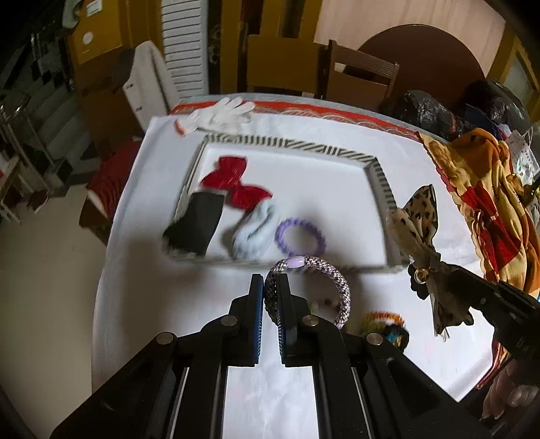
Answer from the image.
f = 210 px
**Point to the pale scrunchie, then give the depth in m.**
[254, 226], 0.243 m

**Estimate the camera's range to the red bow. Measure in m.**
0.302 m

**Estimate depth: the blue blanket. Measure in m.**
I can't spot any blue blanket.

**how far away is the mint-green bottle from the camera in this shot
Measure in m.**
The camera can't see the mint-green bottle from here.

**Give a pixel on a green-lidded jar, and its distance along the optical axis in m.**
This photo doesn't show any green-lidded jar.

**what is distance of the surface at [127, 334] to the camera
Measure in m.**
0.195 m

